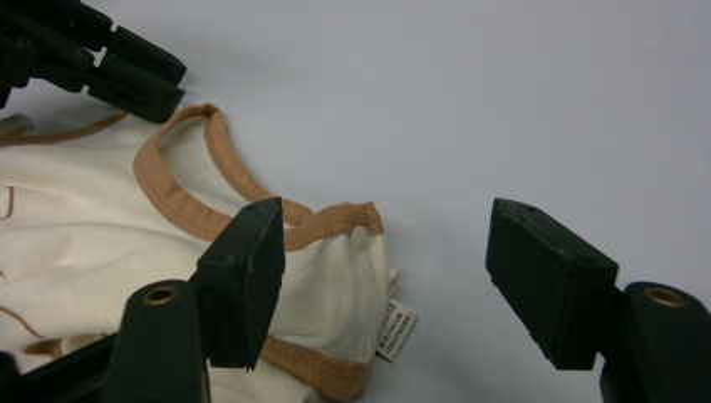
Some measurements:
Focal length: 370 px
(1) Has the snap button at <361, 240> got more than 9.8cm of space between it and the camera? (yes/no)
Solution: yes
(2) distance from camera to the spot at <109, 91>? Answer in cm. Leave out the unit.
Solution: 18.8
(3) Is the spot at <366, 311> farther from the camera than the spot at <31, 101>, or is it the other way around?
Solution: spot at <31, 101>
